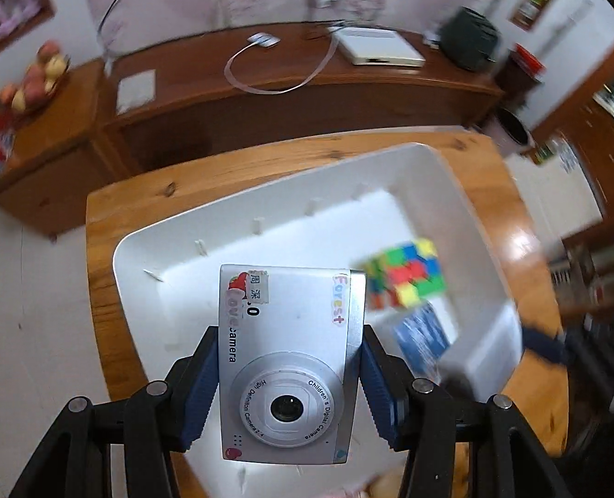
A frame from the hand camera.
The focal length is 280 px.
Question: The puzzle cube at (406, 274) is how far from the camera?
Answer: 238 mm, roughly.

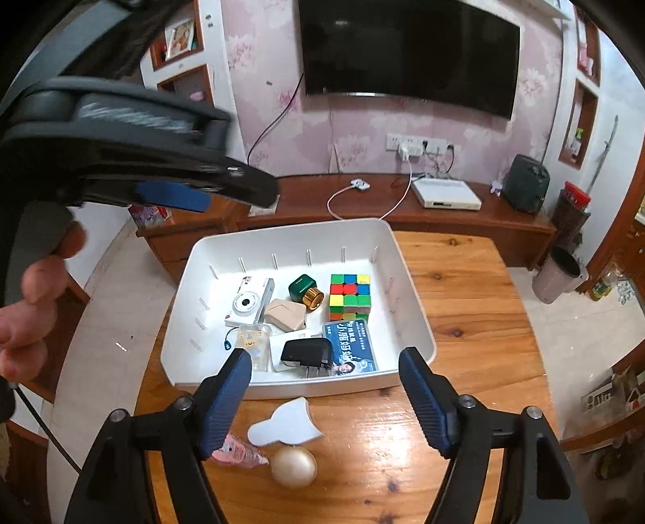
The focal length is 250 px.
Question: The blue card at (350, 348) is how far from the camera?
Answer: 289 mm, roughly.

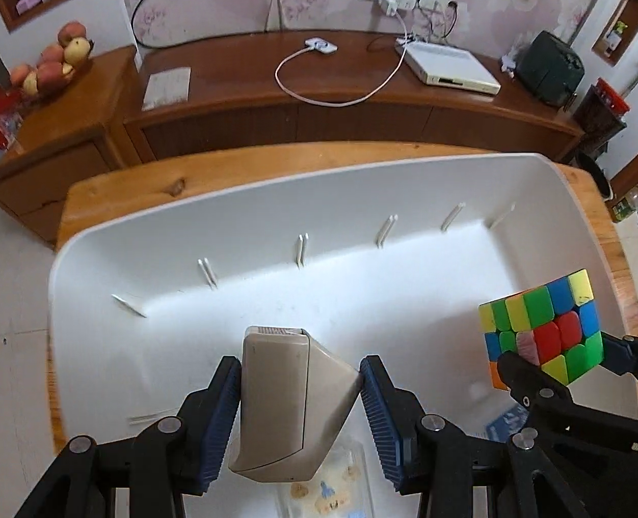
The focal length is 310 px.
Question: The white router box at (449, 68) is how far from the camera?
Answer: 802 mm, roughly.

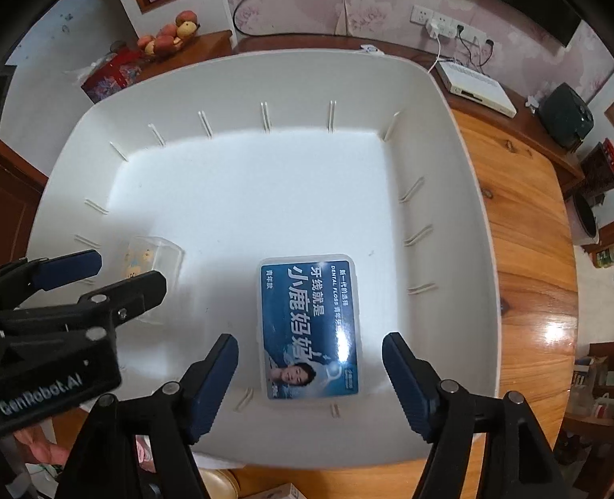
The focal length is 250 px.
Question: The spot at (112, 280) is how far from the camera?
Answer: 178 mm, roughly.

